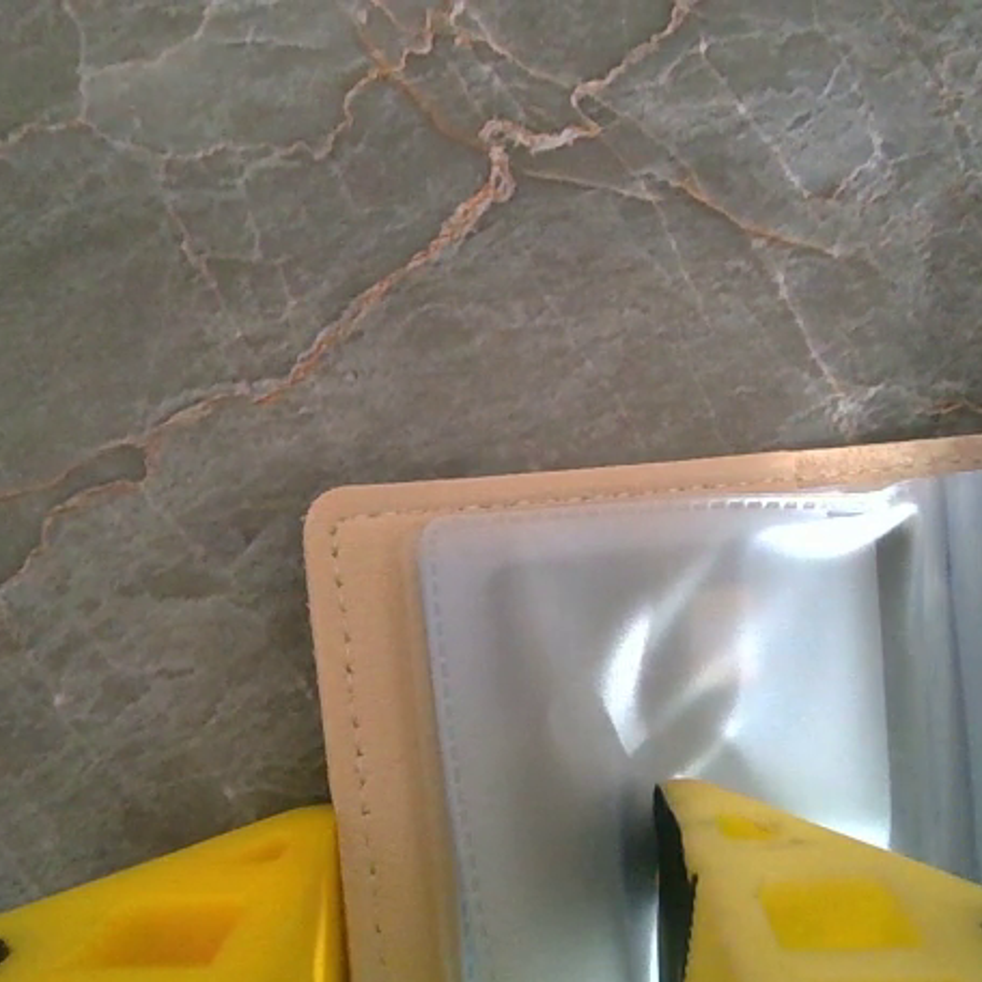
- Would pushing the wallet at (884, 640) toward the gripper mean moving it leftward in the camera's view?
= yes
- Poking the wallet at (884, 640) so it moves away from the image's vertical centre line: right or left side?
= left
